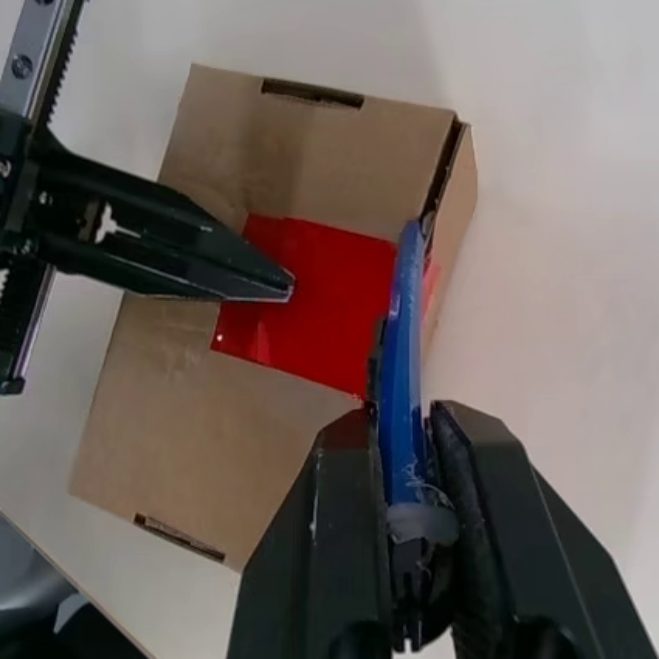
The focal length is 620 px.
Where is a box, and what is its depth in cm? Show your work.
Position in the image: (197, 438)
Edge pixels: (209, 555), (345, 93)
Size in pixels = √((345 − 209)² + (555 − 93)²) = 482 px
Actual size ≈ 13.8 cm
Depth = focal length × actual size / size in pixels = 620 × 13.8 / 482 = 17.8 cm
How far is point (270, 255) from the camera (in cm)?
18.1
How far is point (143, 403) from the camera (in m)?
0.187
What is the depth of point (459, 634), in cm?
6.9
